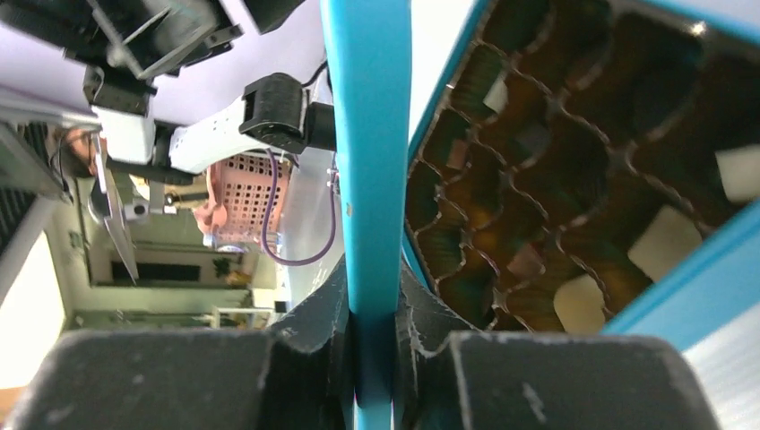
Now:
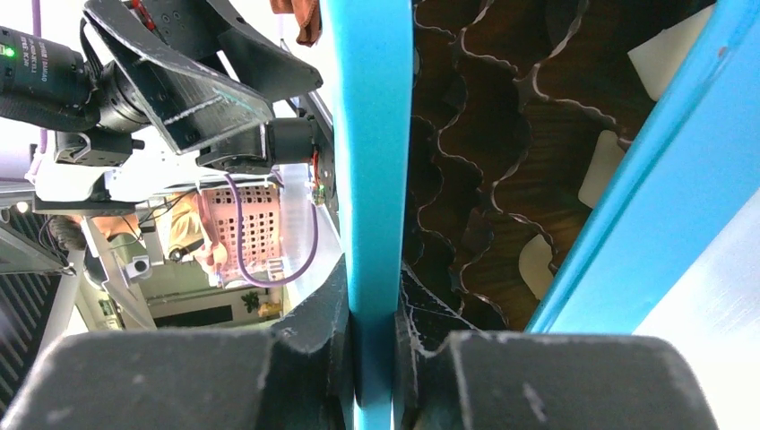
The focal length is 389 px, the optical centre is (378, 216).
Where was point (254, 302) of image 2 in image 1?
[225, 268]
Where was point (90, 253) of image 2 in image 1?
[99, 186]
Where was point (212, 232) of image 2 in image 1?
[219, 193]
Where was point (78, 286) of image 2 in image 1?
[52, 212]
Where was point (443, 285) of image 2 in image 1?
[470, 298]
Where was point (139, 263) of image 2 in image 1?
[139, 207]
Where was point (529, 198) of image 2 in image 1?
[587, 246]
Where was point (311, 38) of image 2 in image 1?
hidden
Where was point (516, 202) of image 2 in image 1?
[573, 247]
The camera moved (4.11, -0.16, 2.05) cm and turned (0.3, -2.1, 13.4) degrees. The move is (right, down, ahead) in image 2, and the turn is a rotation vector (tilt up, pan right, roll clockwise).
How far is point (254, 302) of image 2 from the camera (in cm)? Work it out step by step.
Same point in image 1: (225, 268)
Lens distortion: small
With the camera's turn undone = (225, 268) rotated by (-0.3, 2.1, -13.4) degrees = (257, 301)
Disparity in x = 257 - 254 = 3 px, too small to triangulate
Depth by eye ≈ 634.2 cm
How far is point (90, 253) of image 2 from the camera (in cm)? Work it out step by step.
Same point in image 1: (99, 186)
Lens distortion: small
With the camera's turn undone = (99, 186) rotated by (-0.3, 2.1, -13.4) degrees = (121, 251)
Disparity in x = 121 - 90 = 31 px
Pixels from centre = 121 - 378 = -257 px
Depth = (focal length · move right - pixels from centre · move ahead) / disparity = (389 · 4.11 - (-257) · 2.05) / 31 = (1598.79 - (-526.85)) / 31 = 2125.64 / 31 = 68.6 cm
